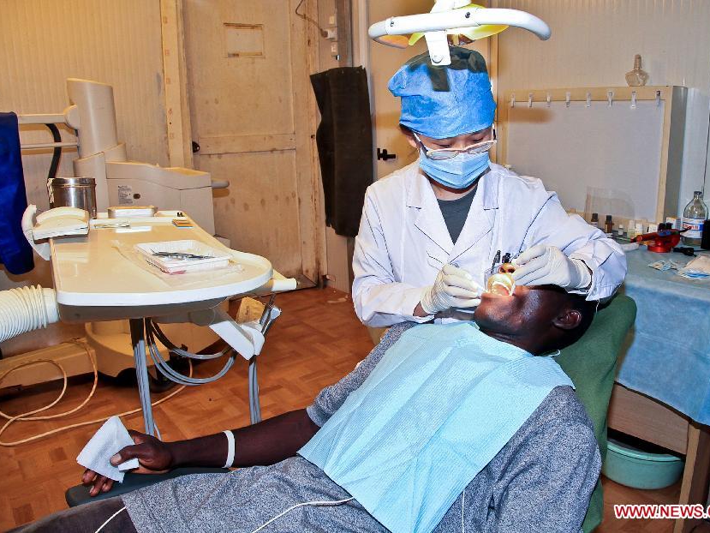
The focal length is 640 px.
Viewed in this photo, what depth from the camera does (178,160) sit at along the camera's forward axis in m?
3.82

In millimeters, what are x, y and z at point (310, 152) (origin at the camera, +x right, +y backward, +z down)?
(-305, -4405, -784)

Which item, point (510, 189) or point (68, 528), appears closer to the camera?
point (68, 528)

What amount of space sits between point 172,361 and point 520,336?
2.23 metres

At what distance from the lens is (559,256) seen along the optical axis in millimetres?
1291

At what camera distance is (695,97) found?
2.25m

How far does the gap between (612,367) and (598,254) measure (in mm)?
300

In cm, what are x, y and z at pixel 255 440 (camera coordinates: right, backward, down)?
(-22, -143, 39)

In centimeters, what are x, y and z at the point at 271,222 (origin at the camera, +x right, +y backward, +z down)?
(-56, -436, -30)

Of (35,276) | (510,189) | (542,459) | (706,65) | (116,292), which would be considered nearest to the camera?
(542,459)

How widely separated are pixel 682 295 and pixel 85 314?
1610 mm

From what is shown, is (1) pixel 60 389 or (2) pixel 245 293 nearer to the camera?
(2) pixel 245 293

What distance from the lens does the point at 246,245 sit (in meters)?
4.28

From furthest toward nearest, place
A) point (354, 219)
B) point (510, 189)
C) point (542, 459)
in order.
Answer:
point (354, 219)
point (510, 189)
point (542, 459)

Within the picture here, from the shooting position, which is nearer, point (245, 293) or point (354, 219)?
point (245, 293)

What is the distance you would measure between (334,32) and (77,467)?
2858 mm

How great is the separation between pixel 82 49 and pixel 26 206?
118cm

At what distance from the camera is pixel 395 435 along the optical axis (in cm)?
126

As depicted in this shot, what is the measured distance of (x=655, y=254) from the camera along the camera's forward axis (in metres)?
2.22

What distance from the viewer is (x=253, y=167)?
422 cm

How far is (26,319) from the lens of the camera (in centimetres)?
146

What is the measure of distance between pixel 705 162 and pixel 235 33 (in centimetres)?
285

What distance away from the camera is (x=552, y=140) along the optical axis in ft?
8.85
